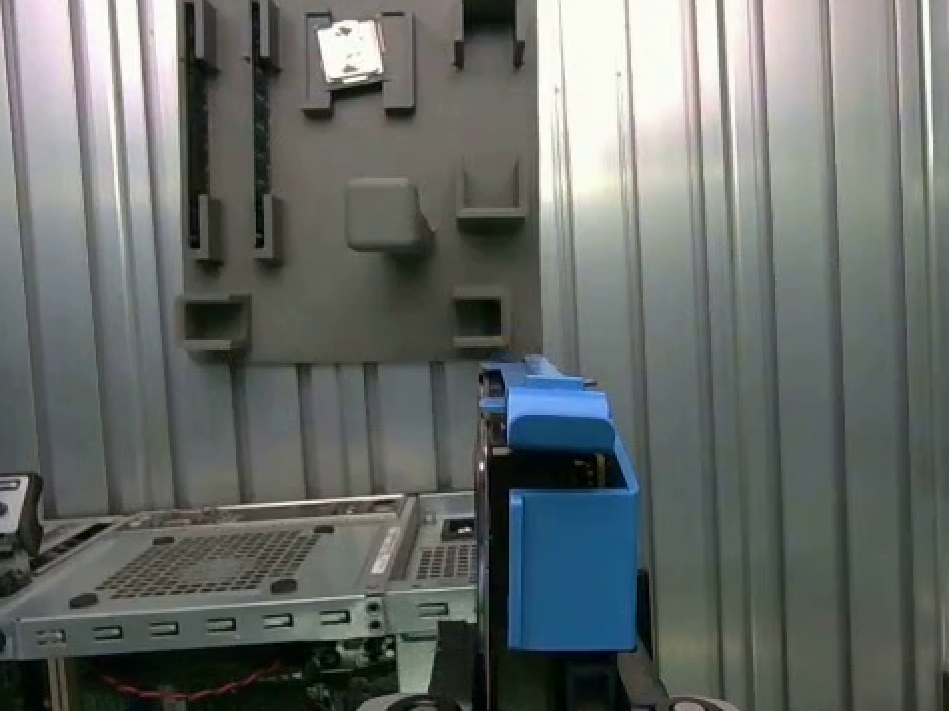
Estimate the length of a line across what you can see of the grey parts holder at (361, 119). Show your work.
True size ≈ 20.0 cm
Opposite edges: (184, 176), (538, 168)
Size in the image = √((538 − 184)² + (176 − 168)²) = 354 px
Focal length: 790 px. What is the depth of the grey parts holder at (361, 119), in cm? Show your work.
Distance from the camera = focal length × true size / size in the image = 790 × 20.0 / 354 = 44.6 cm
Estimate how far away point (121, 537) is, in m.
0.410
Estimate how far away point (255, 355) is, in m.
0.464
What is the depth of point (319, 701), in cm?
45.7
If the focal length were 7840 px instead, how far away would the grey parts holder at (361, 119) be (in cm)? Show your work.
Distance from the camera = focal length × true size / size in the image = 7840 × 20.0 / 354 = 442.9 cm
